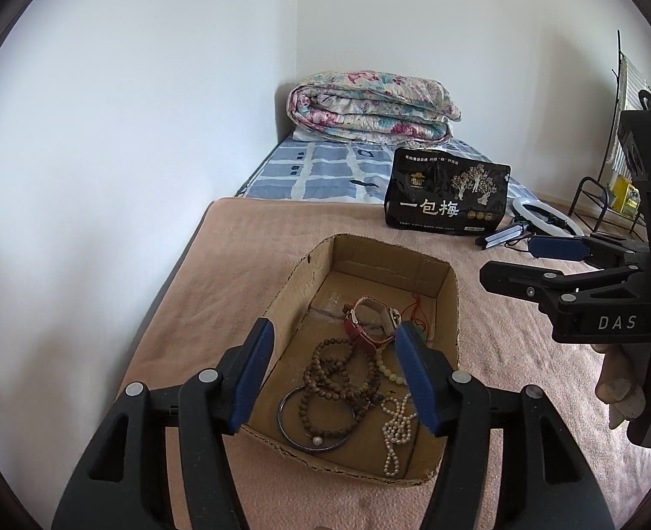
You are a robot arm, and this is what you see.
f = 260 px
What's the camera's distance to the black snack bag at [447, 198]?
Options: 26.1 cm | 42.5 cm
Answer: 42.5 cm
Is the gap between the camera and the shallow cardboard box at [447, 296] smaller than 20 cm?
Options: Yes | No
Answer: No
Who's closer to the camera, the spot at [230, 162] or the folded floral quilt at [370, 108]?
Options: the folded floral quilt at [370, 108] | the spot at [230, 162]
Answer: the spot at [230, 162]
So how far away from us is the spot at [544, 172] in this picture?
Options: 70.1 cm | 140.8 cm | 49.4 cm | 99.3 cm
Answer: 140.8 cm
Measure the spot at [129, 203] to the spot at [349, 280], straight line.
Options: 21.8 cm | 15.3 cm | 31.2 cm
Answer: 31.2 cm
